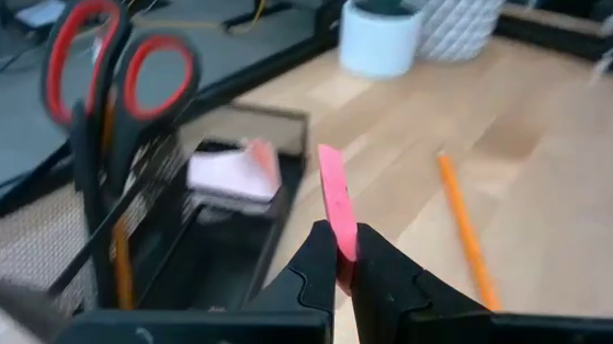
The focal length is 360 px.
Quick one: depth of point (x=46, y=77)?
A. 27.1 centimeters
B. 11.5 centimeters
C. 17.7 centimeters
C. 17.7 centimeters
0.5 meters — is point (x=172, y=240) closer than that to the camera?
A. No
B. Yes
B. Yes
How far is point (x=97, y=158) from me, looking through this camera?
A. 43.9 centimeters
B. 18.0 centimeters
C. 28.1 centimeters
B. 18.0 centimeters
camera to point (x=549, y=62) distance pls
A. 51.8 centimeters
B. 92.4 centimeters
A. 51.8 centimeters
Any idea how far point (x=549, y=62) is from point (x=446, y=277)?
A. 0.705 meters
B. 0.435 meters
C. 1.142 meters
B. 0.435 meters
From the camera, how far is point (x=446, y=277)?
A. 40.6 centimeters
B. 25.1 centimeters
B. 25.1 centimeters
